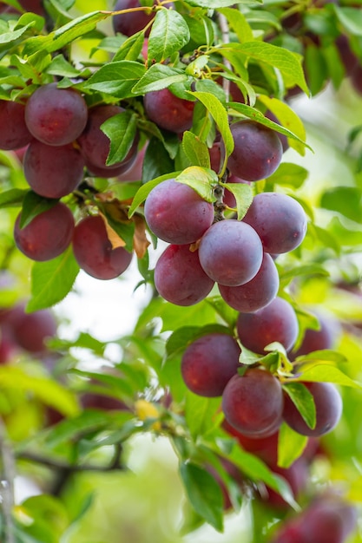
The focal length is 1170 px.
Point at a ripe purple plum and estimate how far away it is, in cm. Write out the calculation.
Position in the image: (177, 212)
Endpoints: (148, 196), (207, 229)
Size in the image = √((207 − 148)² + (229 − 196)²) = 68 px
Real size ≈ 3.4 cm
Distance = focal length × real size ÷ size in the image = 1170 × 3.4 ÷ 68 = 58.5 cm
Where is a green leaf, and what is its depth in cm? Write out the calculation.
Position in the image: (65, 33)
Endpoints: (24, 53), (111, 12)
Size in the image = √((111 − 24)² + (53 − 12)²) = 96 px
Real size ≈ 5.4 cm
Distance = focal length × real size ÷ size in the image = 1170 × 5.4 ÷ 96 = 65.8 cm
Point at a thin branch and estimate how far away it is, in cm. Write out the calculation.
Position in the image: (74, 467)
Endpoints: (18, 459), (123, 466)
Size in the image = √((123 − 18)² + (466 − 459)²) = 105 px
Real size ≈ 9.5 cm
Distance = focal length × real size ÷ size in the image = 1170 × 9.5 ÷ 105 = 105.9 cm
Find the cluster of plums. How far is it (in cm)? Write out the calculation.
Position in the image: (220, 246)
Endpoints: (149, 227), (293, 248)
Size in the image = √((293 − 149)² + (248 − 227)²) = 146 px
Real size ≈ 7.6 cm
Distance = focal length × real size ÷ size in the image = 1170 × 7.6 ÷ 146 = 60.9 cm
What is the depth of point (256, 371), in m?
0.687
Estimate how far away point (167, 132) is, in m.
0.676
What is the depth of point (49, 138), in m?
0.660
